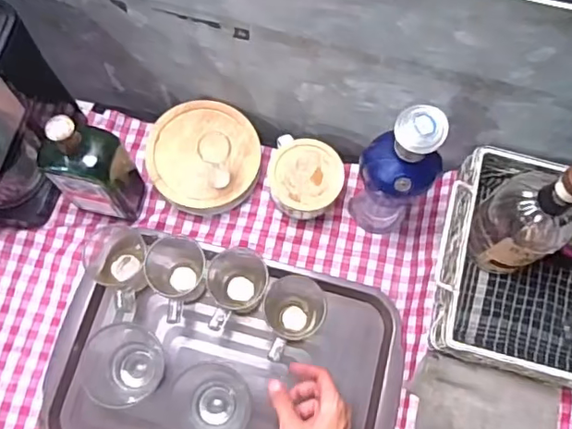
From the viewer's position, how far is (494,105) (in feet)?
2.097

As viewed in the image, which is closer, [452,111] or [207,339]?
[452,111]

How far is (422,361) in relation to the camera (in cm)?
69.7

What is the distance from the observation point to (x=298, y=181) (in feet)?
2.415

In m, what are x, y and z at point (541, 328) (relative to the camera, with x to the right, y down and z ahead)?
(0.319, 0.143, 0.707)

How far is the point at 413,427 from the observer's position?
2.217 ft

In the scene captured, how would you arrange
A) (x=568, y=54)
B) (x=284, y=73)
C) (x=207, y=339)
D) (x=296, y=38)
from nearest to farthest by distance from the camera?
1. (x=568, y=54)
2. (x=296, y=38)
3. (x=284, y=73)
4. (x=207, y=339)

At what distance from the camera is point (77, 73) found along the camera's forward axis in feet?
2.641

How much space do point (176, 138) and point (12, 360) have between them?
0.358m

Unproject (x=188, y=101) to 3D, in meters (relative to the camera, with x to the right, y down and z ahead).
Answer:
(-0.139, -0.160, 0.794)

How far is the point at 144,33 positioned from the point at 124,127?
0.186 metres

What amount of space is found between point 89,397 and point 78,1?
483 millimetres

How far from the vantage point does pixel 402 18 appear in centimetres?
54.3

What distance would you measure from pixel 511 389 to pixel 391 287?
19.4cm

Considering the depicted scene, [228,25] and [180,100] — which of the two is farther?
[180,100]

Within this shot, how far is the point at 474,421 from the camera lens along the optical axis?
2.174ft

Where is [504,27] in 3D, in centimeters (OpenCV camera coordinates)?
(20.1, -17.2, 52.0)

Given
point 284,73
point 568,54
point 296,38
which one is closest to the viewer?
point 568,54

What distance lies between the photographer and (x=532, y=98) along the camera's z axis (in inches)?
24.04

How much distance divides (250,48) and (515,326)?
1.542 feet

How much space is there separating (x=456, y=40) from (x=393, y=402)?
0.435 metres

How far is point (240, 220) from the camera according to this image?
789 mm

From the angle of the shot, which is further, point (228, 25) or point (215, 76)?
point (215, 76)
